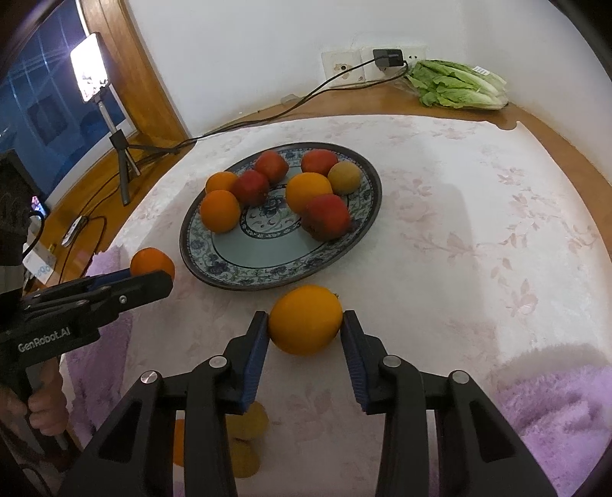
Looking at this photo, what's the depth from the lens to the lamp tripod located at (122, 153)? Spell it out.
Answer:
thirty-three centimetres
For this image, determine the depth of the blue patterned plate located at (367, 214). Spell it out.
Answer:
sixteen centimetres
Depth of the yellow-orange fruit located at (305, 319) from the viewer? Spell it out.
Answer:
eleven centimetres
